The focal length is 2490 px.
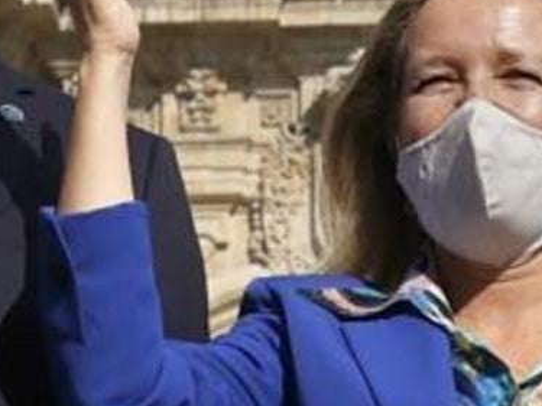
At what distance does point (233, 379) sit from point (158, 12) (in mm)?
10332

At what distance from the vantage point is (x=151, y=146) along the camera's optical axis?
3.71m

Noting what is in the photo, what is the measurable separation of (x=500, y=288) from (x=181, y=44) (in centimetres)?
1039

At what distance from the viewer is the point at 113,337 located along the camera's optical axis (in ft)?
10.5

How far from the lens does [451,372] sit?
11.1 ft

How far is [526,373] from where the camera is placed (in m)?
3.43

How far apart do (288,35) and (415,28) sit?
10.2 m

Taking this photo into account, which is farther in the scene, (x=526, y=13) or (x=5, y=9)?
(x=5, y=9)

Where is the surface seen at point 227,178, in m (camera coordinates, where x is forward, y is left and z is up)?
(13.80, 0.24, 0.14)

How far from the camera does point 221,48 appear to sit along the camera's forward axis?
13.9 meters

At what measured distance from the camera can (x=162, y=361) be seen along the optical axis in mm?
3245

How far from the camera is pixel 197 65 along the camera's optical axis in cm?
1387

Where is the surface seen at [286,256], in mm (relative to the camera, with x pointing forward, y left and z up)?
(13712, -87, -293)

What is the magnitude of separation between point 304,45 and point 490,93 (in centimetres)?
1043

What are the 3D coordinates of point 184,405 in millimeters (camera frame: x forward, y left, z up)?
(3254, 113, -264)

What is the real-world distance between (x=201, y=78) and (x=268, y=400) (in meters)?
10.5

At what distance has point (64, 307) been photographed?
323 centimetres

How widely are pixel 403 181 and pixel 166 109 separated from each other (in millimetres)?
10394

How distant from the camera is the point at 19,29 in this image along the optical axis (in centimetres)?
1379
